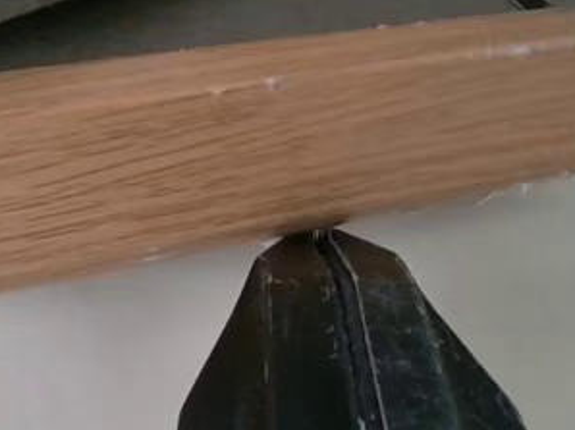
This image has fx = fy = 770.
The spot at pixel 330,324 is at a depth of 2.8 inches.
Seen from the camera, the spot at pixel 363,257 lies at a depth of 3.3 inches.
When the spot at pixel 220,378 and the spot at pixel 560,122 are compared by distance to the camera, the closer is the spot at pixel 220,378.
